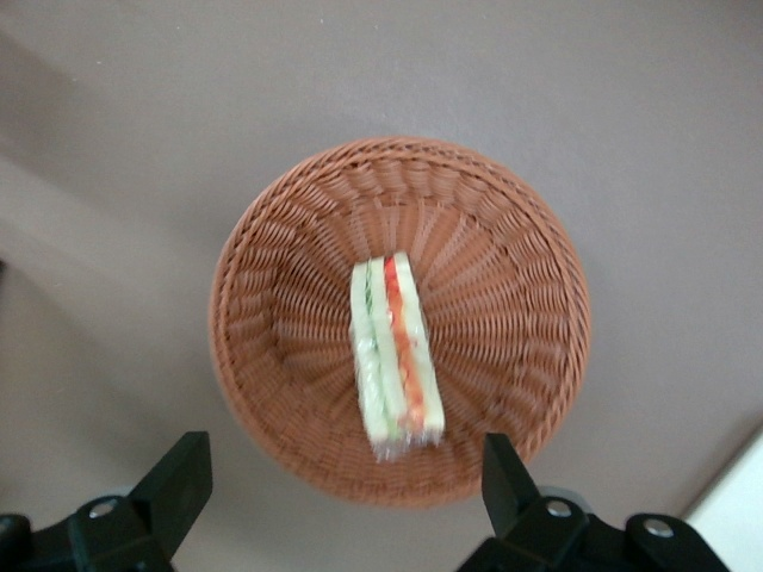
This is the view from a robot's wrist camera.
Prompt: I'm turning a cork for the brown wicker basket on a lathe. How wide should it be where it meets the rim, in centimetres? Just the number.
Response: 27.3

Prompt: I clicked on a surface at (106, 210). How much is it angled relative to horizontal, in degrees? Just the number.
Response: 0

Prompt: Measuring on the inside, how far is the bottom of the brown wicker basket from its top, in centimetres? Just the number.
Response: 4.4

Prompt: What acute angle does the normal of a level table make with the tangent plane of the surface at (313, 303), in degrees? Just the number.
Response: 85

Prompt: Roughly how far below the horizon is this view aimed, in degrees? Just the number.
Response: 80

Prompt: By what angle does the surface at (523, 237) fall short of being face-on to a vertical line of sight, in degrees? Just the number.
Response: 60

